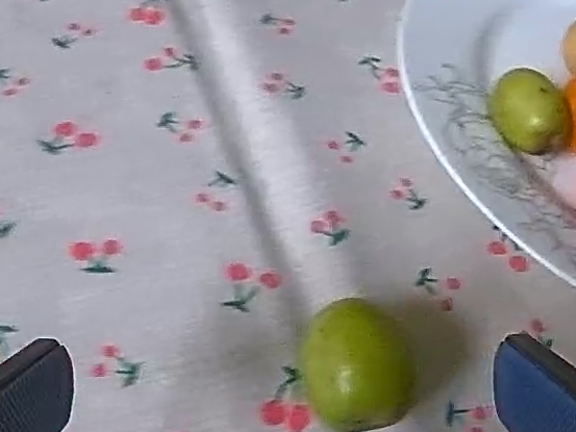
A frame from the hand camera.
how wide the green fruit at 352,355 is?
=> About 2.6 cm across.
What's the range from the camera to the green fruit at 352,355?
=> Estimated at 17.6 cm.
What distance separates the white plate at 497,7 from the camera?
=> About 30.2 cm.
